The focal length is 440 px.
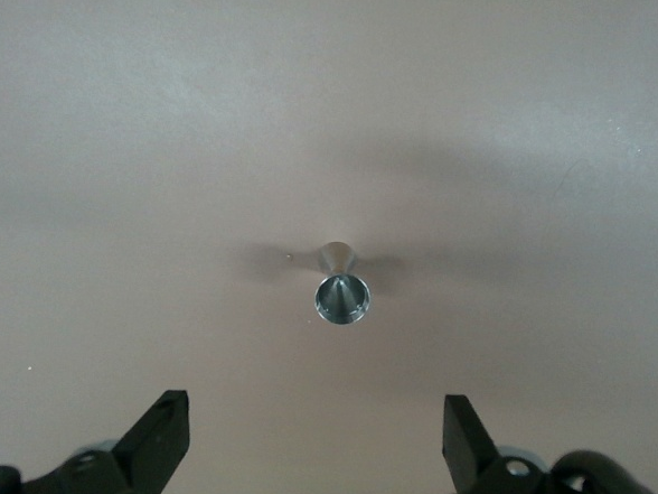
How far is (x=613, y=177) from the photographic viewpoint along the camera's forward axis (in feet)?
1.55

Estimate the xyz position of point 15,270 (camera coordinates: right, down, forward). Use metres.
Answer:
(-0.348, 0.026, 0.489)

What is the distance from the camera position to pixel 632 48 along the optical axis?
17.16 inches

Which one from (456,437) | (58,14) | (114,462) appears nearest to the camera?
(114,462)

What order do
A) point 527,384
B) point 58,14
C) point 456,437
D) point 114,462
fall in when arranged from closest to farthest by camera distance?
1. point 114,462
2. point 456,437
3. point 58,14
4. point 527,384

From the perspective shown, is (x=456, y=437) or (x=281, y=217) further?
(x=281, y=217)

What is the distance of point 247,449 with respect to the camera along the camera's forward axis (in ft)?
1.83

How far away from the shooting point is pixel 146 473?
0.12 meters

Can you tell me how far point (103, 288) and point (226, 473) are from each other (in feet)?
0.94

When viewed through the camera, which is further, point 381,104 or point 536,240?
point 536,240

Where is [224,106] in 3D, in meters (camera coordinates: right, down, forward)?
(-0.106, -0.143, 0.446)

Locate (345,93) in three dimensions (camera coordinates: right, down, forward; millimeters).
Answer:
(17, -157, 444)

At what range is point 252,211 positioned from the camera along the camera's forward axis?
476 millimetres

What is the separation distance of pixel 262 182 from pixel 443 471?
44.7 centimetres

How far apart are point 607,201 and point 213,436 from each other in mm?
552

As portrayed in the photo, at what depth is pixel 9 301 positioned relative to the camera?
1.637ft

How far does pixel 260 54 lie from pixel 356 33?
0.321 feet

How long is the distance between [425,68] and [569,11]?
6.02 inches

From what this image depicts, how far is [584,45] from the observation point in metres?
0.43

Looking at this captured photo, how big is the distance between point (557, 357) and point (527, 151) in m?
0.26

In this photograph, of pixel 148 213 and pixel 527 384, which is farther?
pixel 527 384

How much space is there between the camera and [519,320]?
51.6cm

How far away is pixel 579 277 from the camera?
503mm
